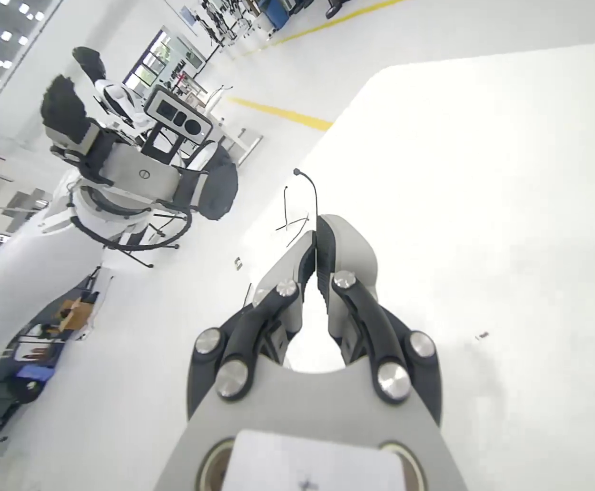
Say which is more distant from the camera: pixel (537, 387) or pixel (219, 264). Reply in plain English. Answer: From the camera's viewpoint, the farther of pixel (537, 387) and pixel (219, 264) is pixel (219, 264).
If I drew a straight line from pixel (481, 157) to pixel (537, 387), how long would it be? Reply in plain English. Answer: As the crow flies, pixel (481, 157) to pixel (537, 387) is 260 mm.
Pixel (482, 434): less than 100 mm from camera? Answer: No
